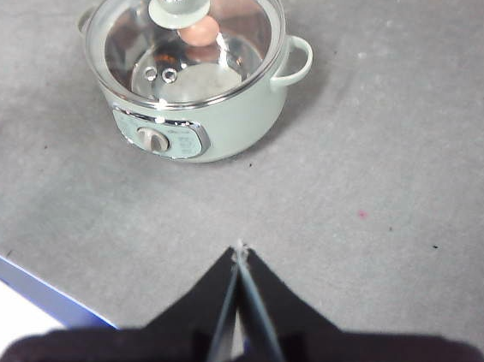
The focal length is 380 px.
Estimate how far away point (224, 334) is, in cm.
9.5
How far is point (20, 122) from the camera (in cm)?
58.5
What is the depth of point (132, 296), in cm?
45.9
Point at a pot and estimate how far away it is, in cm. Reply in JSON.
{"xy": [194, 105], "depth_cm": 41.2}
